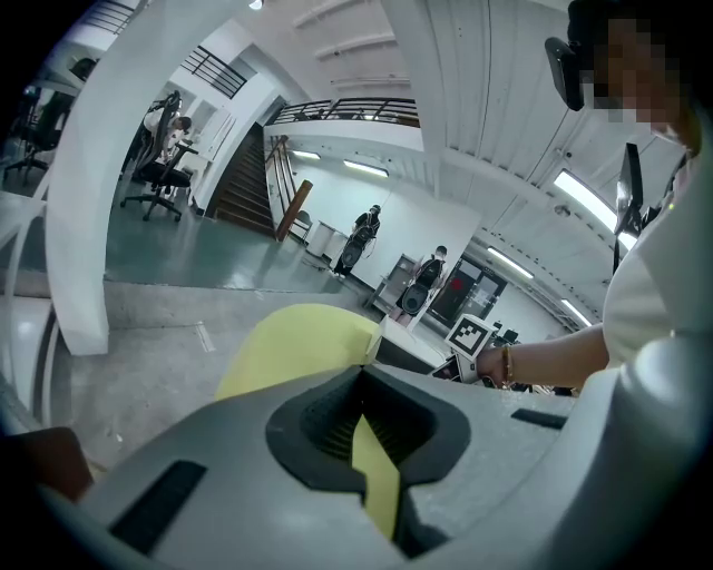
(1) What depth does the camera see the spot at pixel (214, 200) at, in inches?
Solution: Around 70.8 inches.
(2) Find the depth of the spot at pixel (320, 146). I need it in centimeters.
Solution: Roughly 377.1 centimeters.
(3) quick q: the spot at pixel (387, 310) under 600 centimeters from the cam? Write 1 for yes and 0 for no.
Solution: 1
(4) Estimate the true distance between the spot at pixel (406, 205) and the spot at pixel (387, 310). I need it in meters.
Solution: About 2.289 meters, straight-line.
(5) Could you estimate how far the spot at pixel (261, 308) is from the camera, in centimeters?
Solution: The camera is 109.5 centimeters from the spot at pixel (261, 308).
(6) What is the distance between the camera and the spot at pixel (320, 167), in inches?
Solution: Somewhere near 172.3 inches.
